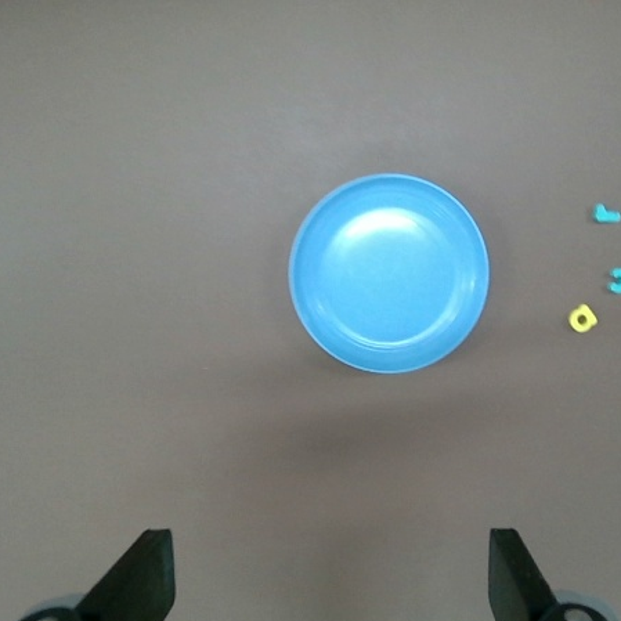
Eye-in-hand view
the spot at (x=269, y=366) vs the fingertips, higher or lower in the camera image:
higher
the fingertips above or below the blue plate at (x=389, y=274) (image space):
below
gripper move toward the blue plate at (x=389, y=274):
3 cm to the right; 9 cm up; 40 cm forward
